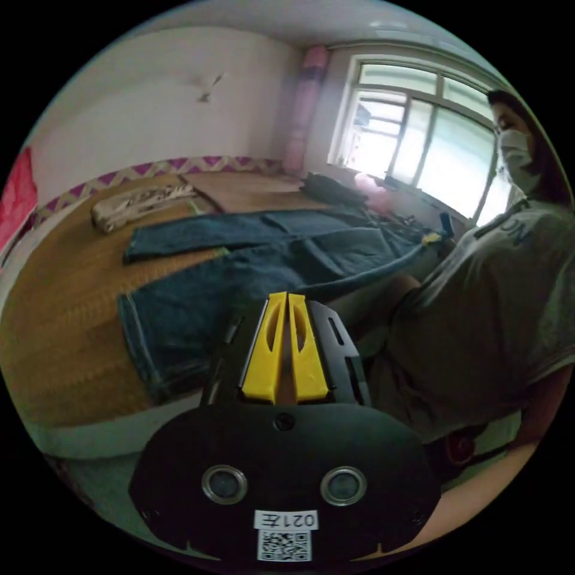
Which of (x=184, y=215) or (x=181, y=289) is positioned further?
(x=184, y=215)

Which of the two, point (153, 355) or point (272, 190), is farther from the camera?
point (272, 190)

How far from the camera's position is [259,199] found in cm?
72.1

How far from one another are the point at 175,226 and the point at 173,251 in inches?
4.90

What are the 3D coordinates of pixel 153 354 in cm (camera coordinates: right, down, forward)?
(-17.9, 8.0, 16.9)

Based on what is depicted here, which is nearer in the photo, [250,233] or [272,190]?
[250,233]

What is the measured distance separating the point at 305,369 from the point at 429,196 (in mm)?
2001

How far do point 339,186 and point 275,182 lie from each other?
0.639 meters

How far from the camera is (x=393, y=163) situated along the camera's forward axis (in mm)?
1277

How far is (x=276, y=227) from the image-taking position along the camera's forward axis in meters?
0.494

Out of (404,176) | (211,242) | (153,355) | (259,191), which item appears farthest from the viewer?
(404,176)

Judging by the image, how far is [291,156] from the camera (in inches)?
67.40

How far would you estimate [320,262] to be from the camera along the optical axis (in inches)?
15.18

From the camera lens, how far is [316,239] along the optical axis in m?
0.447

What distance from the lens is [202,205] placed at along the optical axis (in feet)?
1.912

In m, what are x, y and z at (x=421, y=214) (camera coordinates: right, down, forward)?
(1.322, -0.789, 1.297)

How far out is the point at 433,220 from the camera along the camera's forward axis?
1232 millimetres

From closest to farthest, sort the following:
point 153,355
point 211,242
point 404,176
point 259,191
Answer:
point 153,355 < point 211,242 < point 259,191 < point 404,176

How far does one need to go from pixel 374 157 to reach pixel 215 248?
2.069 meters

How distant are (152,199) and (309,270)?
0.640 m

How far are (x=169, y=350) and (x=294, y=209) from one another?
2.232 feet

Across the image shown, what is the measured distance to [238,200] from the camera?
2.161 feet

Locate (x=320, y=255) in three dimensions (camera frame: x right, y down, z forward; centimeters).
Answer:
(7.3, -9.1, 40.4)
